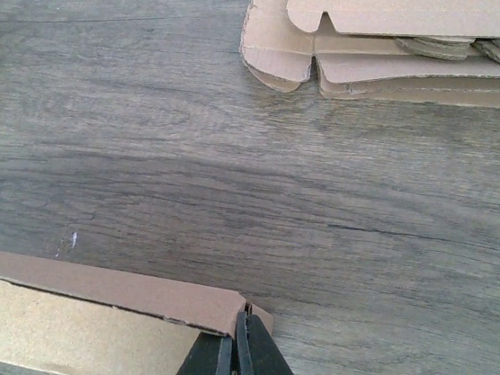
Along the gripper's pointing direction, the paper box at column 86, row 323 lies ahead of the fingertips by 9 millimeters.
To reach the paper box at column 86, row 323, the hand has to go left.
